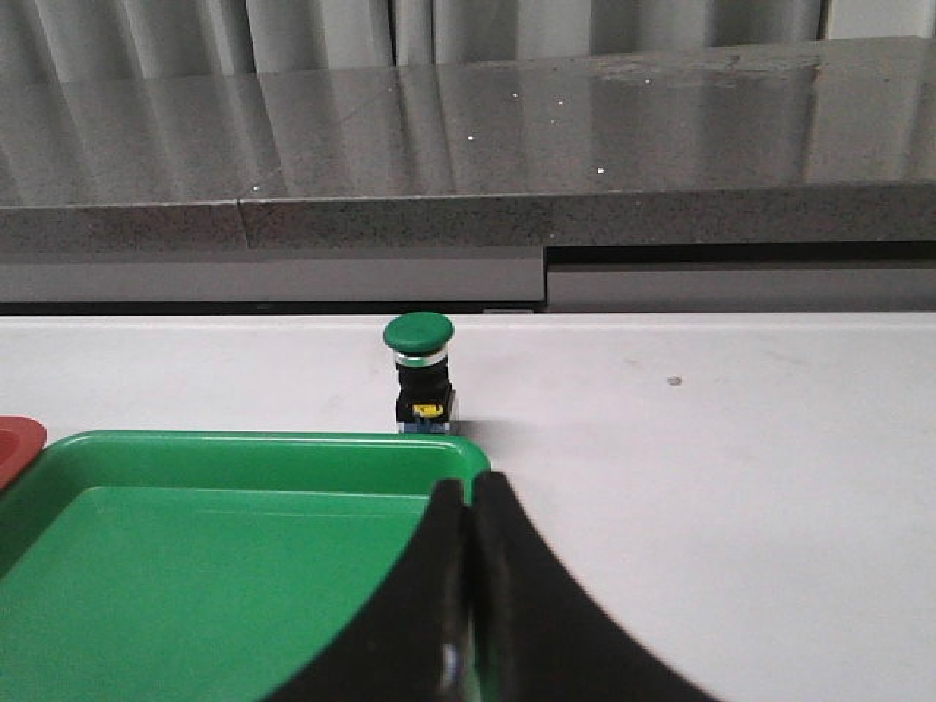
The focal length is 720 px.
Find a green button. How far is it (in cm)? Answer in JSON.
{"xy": [417, 332], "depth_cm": 38.4}
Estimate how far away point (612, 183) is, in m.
0.513
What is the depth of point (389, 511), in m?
0.377
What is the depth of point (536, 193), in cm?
50.6
